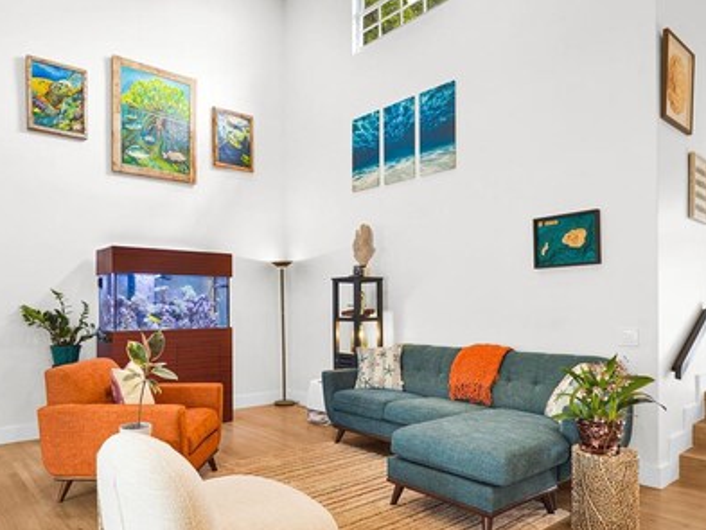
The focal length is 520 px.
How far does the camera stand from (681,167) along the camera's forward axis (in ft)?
13.5

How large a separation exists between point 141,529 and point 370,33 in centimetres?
568

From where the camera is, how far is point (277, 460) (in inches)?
161

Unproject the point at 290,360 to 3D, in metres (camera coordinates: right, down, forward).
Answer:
(-0.84, 1.26, 6.73)

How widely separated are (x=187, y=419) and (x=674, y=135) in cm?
403

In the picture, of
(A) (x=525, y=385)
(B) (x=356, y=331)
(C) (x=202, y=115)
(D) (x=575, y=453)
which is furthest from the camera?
(C) (x=202, y=115)

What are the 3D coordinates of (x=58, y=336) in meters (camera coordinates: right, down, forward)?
(-2.84, 0.69, 4.80)

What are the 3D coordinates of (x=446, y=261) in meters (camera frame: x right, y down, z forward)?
(0.87, -0.02, 5.00)

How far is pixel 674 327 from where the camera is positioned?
12.9 feet

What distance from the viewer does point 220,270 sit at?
562cm

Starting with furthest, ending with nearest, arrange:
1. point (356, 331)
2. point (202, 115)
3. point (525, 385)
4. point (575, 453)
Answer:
point (202, 115) → point (356, 331) → point (525, 385) → point (575, 453)

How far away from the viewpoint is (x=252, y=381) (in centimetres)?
644

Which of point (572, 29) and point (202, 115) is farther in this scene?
point (202, 115)

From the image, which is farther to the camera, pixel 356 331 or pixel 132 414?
pixel 356 331

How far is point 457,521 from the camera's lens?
117 inches

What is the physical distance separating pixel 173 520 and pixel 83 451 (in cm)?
175

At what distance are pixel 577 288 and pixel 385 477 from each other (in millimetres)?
2036

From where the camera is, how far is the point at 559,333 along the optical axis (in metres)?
4.14

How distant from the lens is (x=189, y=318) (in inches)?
213

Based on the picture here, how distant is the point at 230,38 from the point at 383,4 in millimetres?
1980

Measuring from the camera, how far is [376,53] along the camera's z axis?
590 cm

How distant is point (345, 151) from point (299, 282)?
1746 millimetres

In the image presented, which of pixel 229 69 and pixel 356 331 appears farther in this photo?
pixel 229 69
